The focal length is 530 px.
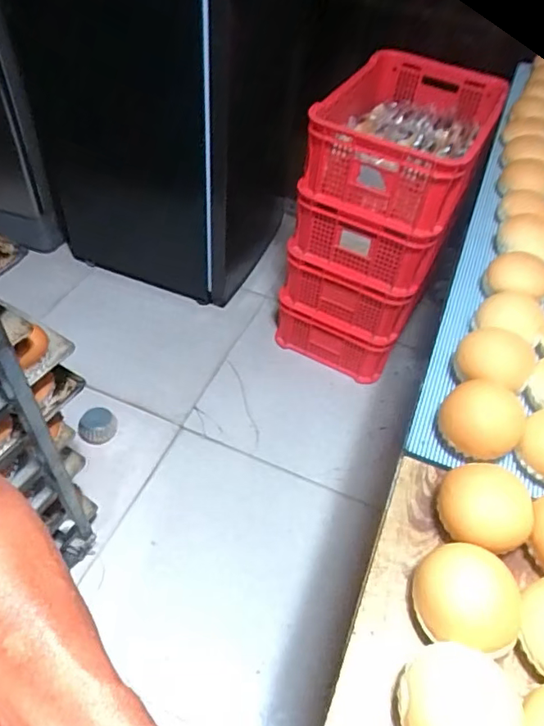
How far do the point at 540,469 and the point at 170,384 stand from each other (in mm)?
1097

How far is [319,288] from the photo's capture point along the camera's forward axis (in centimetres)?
141.3

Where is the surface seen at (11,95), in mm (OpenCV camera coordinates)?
(-691, -709, 1410)

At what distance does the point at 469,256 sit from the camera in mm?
840

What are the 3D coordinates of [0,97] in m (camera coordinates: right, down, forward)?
(-0.726, -0.711, 1.423)

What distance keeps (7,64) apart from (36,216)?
18.21 inches

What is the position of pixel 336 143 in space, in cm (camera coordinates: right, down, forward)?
(13.7, -46.8, 113.7)

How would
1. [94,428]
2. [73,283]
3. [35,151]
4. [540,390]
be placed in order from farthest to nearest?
[73,283] > [35,151] > [94,428] > [540,390]

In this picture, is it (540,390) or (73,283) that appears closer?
(540,390)

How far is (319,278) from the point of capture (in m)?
1.38

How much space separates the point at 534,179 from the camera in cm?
88.5

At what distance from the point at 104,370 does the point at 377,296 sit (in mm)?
790

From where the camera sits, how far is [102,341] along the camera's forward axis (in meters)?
1.61

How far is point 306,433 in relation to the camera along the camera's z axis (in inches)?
57.10

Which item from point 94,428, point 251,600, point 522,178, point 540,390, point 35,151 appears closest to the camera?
point 540,390

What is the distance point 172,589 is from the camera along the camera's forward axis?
1.20 m

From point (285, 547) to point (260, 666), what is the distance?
0.821 ft

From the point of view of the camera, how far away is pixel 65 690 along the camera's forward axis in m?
0.24

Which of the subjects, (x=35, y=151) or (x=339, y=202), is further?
(x=35, y=151)

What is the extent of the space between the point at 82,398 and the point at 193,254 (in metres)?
0.57

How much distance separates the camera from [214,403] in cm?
148.1

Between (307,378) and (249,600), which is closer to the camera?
(249,600)

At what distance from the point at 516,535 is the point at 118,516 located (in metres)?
0.99
